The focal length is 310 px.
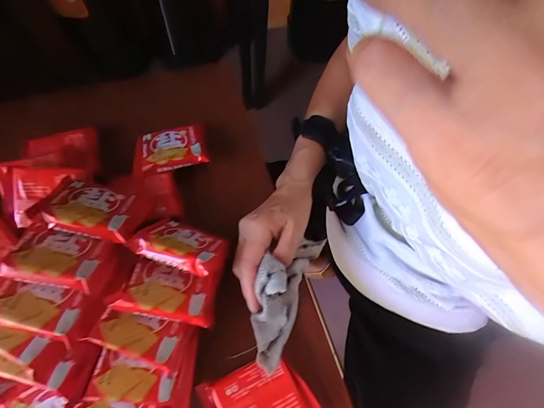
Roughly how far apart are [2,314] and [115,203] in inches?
5.12

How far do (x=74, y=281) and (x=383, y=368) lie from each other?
37.6 cm

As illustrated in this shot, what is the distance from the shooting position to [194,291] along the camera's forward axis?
0.30 meters

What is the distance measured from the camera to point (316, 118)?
1.305 feet

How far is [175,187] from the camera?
377 millimetres

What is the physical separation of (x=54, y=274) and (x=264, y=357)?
20.2cm

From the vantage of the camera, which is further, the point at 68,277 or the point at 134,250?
the point at 134,250

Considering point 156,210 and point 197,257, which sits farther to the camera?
point 156,210

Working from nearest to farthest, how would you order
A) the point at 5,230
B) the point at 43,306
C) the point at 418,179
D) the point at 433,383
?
1. the point at 418,179
2. the point at 43,306
3. the point at 5,230
4. the point at 433,383

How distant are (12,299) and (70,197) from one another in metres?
0.10

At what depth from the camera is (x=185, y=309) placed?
0.934ft

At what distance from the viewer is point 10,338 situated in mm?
267

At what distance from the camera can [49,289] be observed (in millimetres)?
279

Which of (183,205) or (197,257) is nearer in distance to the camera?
(197,257)

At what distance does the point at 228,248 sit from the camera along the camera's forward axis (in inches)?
13.66

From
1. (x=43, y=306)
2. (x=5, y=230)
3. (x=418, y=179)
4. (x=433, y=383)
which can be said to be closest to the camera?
(x=418, y=179)

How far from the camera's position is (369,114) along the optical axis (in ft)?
0.85

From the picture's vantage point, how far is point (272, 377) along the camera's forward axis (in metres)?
0.30

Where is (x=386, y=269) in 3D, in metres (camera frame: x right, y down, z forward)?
(0.132, 0.075, 0.358)

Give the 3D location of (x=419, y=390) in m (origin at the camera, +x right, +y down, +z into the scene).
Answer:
(0.182, 0.232, 0.386)

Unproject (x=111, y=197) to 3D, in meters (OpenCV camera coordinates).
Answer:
(-0.172, -0.007, 0.335)

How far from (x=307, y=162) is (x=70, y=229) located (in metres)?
0.26

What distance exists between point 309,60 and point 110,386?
3.736ft
